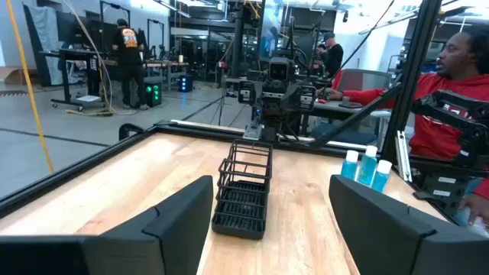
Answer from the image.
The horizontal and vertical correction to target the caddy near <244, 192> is 0.014 metres left and 0.186 metres down.
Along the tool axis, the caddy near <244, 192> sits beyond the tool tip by 0.292 metres.
